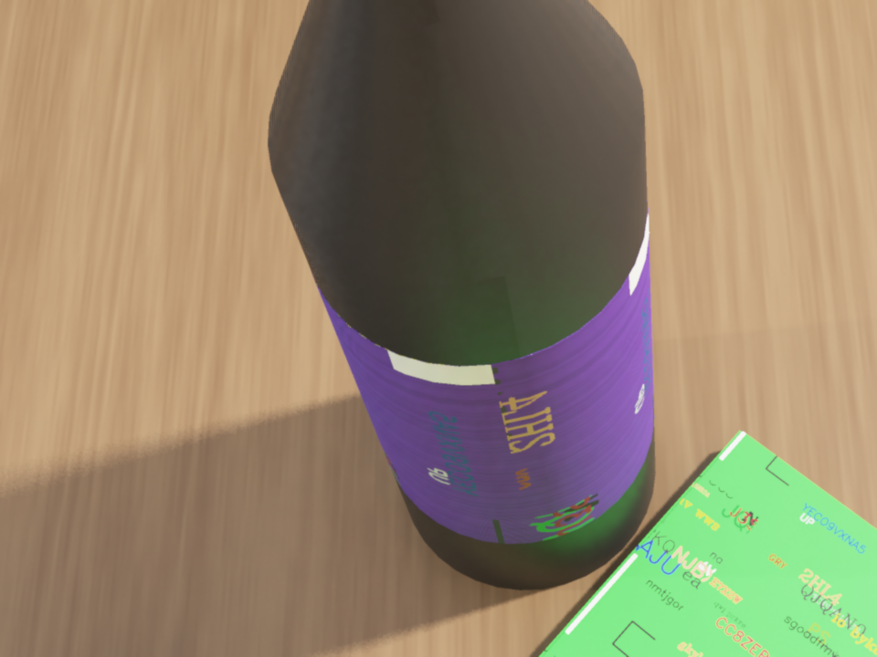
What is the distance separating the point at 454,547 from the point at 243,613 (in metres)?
0.07

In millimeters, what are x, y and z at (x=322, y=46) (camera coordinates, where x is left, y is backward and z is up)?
(21, -294, 50)

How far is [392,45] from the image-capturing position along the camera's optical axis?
282 millimetres

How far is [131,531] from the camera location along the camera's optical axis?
1.647ft

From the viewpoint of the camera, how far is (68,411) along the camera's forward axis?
0.52 metres

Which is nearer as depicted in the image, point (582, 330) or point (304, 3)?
point (582, 330)

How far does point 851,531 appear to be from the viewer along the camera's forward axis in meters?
0.46

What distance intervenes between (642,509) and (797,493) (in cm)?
4.4

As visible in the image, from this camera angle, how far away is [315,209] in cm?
31.7

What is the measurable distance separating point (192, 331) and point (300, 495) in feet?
0.23

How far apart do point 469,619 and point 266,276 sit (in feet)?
0.44

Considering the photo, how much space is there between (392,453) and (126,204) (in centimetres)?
17.9

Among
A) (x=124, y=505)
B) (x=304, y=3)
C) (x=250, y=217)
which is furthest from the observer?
(x=304, y=3)

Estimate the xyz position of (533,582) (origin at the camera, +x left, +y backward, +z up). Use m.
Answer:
(-0.027, -0.472, -0.073)

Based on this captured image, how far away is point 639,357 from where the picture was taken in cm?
39.0

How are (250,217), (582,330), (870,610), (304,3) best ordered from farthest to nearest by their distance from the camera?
(304,3) > (250,217) > (870,610) > (582,330)

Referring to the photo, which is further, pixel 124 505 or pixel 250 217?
pixel 250 217

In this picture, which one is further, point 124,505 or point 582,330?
point 124,505

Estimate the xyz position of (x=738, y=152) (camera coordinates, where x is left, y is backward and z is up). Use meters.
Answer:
(-0.097, -0.535, 0.057)

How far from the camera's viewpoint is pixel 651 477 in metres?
0.47

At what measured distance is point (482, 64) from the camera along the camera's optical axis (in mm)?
285

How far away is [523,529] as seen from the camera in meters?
0.43

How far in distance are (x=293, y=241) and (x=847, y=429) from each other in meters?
0.19
